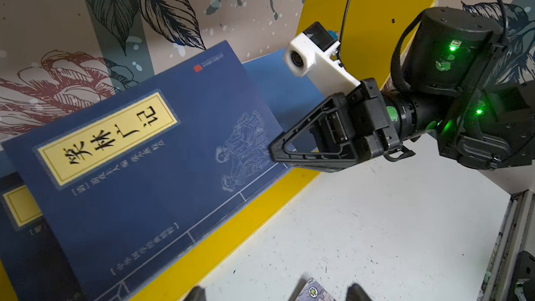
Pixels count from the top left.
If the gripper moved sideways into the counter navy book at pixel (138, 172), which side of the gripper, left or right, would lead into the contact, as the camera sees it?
Left.
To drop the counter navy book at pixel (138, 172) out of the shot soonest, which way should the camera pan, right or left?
Right.
